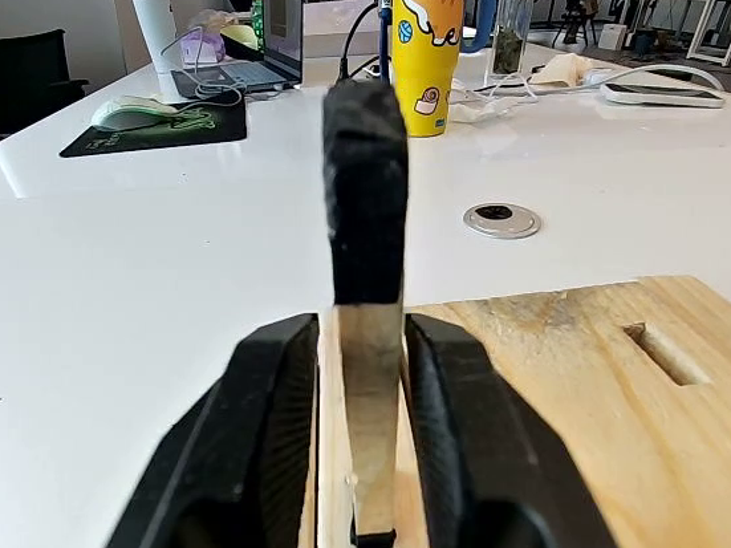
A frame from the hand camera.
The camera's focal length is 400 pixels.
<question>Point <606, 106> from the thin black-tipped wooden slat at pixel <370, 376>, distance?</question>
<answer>70.1 centimetres.</answer>
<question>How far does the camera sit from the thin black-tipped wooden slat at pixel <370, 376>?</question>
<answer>8.5 centimetres.</answer>
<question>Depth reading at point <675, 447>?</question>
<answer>13.9 centimetres.</answer>
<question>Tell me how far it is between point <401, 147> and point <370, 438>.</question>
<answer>6.5 centimetres.</answer>
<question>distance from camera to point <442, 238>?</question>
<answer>31.4 centimetres.</answer>
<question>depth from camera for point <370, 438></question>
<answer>9.3 centimetres.</answer>
